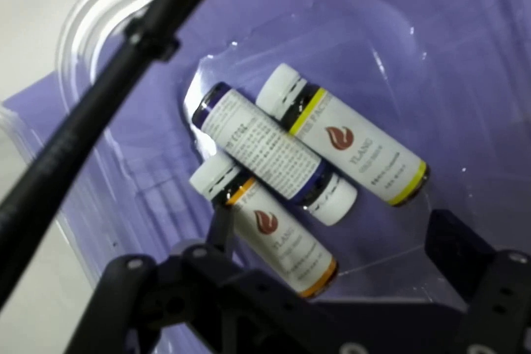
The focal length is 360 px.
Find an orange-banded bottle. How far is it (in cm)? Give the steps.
Pixel: (273, 232)
Endpoints: (203, 163), (326, 287)
Size in pixels = √((326 - 203)² + (287 - 163)²) = 175 px
Real size ≈ 7.7 cm
Depth = focal length · real size / size in pixels = 360 · 7.7 / 175 = 15.8 cm
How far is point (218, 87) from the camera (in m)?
0.154
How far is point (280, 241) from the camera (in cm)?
15.6
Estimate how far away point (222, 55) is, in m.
0.171
